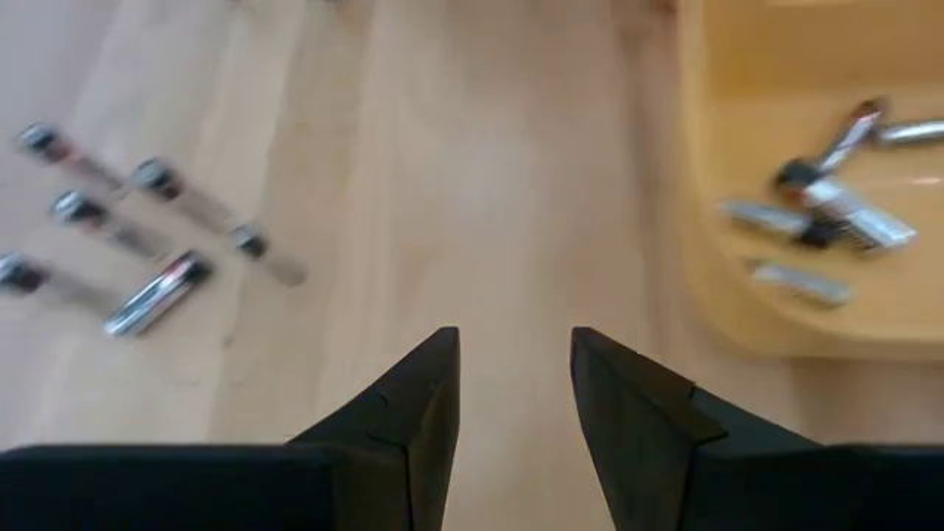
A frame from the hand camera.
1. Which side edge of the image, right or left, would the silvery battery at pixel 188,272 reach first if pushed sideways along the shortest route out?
Left
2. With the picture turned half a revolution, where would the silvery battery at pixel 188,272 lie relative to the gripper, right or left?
Right
